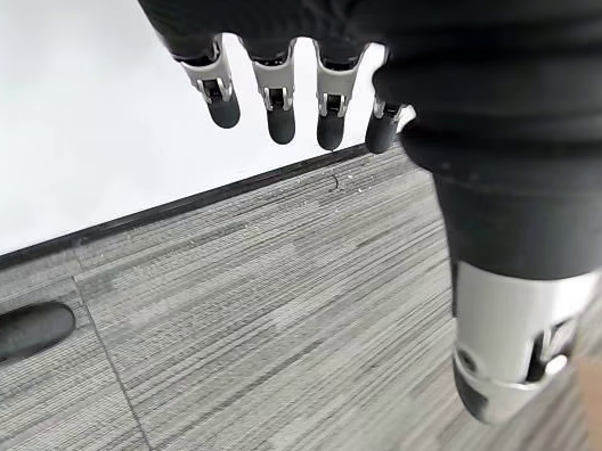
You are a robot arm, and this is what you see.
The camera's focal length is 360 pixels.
Q1. Does the spot at pixel (x=184, y=337) appear deeper in the image than the spot at pixel (x=495, y=142)? Answer yes or no.
A1. yes

Q2. Does the spot at pixel (x=22, y=240) appear deeper in the image than the spot at pixel (x=568, y=191)? Answer yes or no.
A2. yes

Q3. Does the spot at pixel (x=133, y=301) appear deeper in the image than the spot at pixel (x=397, y=193)? Answer yes or no.
A3. no

Q4. What's the distance between the spot at pixel (x=495, y=142) and the spot at pixel (x=133, y=301)?
A4. Close to 594 millimeters.

Q5. How far does the camera sit from the spot at pixel (x=285, y=134)?
A5. 186 millimeters, roughly.

